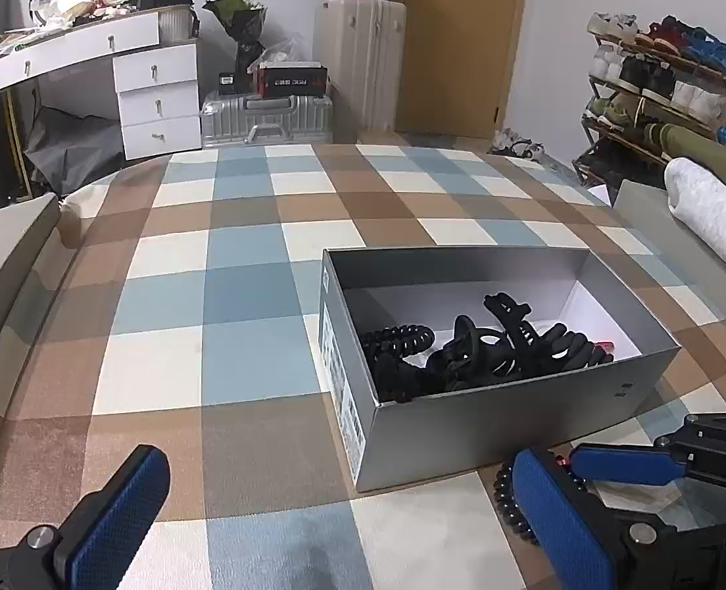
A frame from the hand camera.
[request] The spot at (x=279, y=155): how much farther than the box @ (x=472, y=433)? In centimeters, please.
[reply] 35 cm.
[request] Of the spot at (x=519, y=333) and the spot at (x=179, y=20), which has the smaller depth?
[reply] The spot at (x=519, y=333).
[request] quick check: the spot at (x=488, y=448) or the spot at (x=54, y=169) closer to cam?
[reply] The spot at (x=488, y=448).
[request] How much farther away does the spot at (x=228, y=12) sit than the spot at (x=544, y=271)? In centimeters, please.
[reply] 111 cm.
